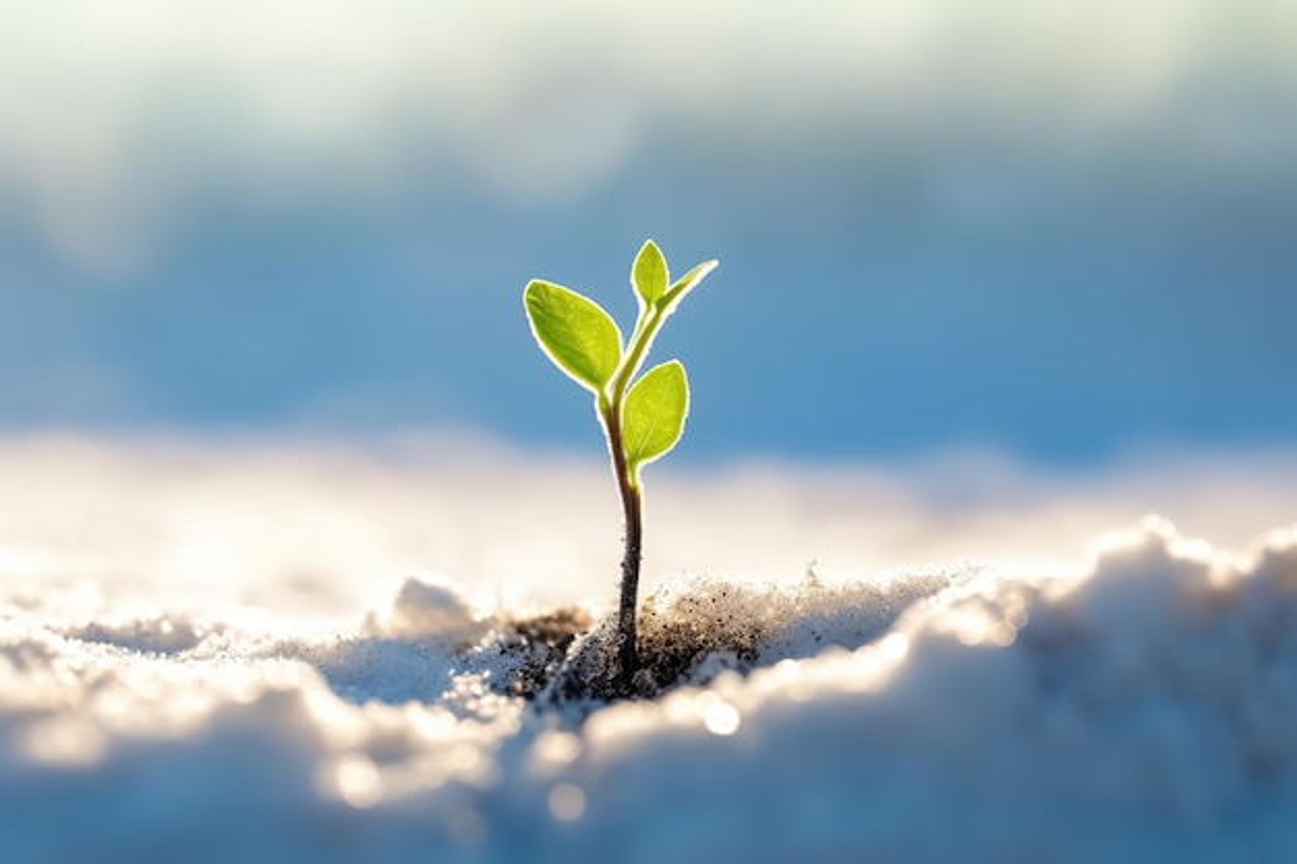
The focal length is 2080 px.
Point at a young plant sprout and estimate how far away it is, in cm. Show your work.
Position in the image: (622, 394)
Edges: (630, 684), (639, 253)
Size in the image = √((639 - 630)² + (684 - 253)²) = 431 px
Actual size ≈ 6.2 cm
Distance from the camera = focal length × actual size / size in the image = 2080 × 6.2 / 431 = 29.9 cm
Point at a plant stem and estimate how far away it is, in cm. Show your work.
Position in the image: (630, 548)
Edges: (616, 402), (630, 688)
Size in the image = √((630 - 616)² + (688 - 402)²) = 286 px
Actual size ≈ 4.1 cm
Distance from the camera = focal length × actual size / size in the image = 2080 × 4.1 / 286 = 29.8 cm
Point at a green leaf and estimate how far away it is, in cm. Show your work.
Position in the image: (655, 413)
Edges: (632, 471), (676, 361)
Size in the image = √((676 - 632)² + (471 - 361)²) = 118 px
Actual size ≈ 1.7 cm
Distance from the camera = focal length × actual size / size in the image = 2080 × 1.7 / 118 = 30.0 cm
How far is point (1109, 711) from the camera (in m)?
0.227
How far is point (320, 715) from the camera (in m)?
0.225
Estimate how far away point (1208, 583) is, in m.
0.238
